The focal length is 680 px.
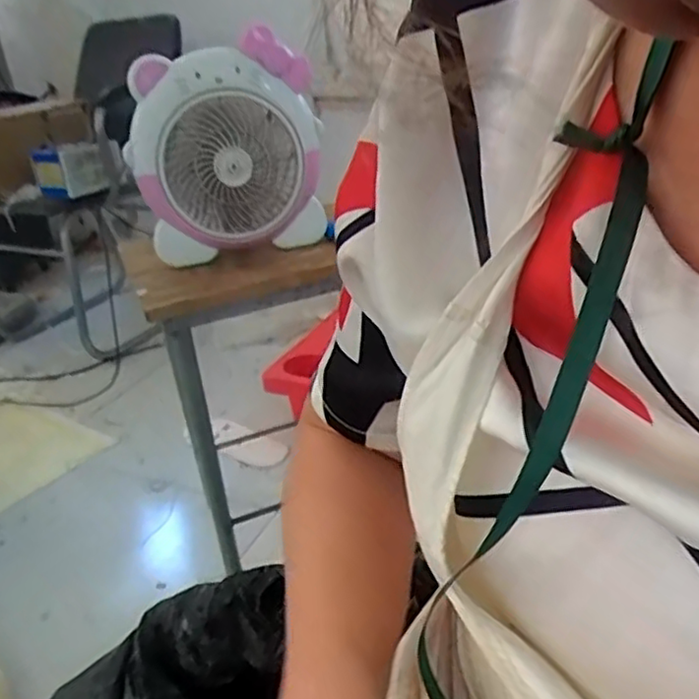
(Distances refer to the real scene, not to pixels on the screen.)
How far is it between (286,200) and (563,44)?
2.582 ft

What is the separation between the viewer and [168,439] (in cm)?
144.1

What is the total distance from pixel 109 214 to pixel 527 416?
2.554 meters

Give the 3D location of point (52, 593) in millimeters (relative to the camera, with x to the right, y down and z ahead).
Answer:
(-482, 396, 1109)

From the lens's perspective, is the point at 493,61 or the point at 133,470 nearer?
the point at 493,61

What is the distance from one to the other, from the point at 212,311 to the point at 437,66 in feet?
2.082

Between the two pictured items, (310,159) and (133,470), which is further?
(133,470)

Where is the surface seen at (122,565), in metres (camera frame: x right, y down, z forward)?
(-0.398, 0.379, 1.196)

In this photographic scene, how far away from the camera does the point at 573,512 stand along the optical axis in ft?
0.736

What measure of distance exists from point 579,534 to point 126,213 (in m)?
2.732

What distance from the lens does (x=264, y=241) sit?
0.947 meters

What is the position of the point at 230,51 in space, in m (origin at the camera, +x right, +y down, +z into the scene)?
(-0.151, -0.379, 0.867)

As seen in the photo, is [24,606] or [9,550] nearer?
[24,606]

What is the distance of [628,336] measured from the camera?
195 millimetres

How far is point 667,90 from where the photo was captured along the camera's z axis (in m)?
0.186

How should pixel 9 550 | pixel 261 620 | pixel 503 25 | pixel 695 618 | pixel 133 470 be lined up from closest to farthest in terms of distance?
1. pixel 695 618
2. pixel 503 25
3. pixel 261 620
4. pixel 9 550
5. pixel 133 470

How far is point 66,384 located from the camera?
1722mm

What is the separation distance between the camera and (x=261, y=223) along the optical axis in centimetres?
94.9

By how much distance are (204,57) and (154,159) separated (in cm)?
14.6

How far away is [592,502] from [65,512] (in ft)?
4.117

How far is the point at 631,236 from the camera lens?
0.193 meters

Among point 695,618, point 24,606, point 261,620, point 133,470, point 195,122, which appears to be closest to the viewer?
point 695,618

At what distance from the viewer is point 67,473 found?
1.373 m
